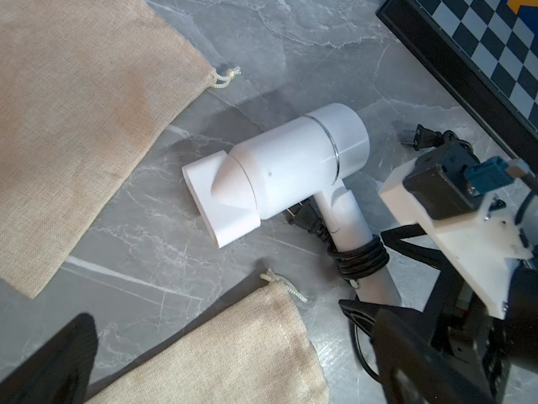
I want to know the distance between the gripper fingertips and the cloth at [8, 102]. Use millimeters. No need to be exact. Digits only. 250
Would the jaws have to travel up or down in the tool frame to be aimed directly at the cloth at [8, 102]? up
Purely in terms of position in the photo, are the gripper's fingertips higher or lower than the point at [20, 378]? higher
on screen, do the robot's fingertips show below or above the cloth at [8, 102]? below
